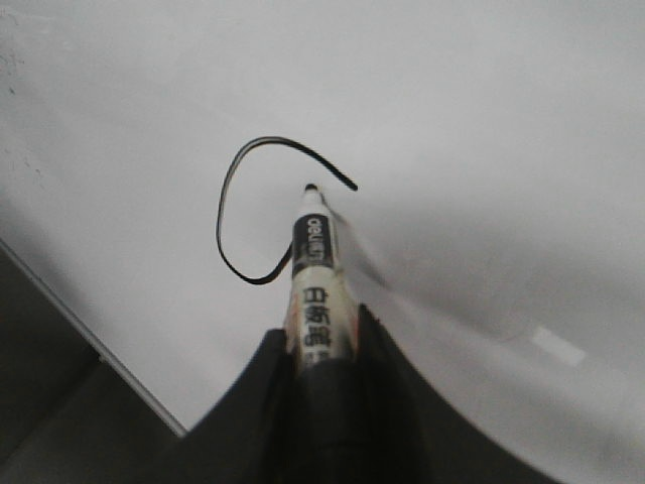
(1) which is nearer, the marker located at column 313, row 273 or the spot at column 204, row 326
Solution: Closer: the marker located at column 313, row 273
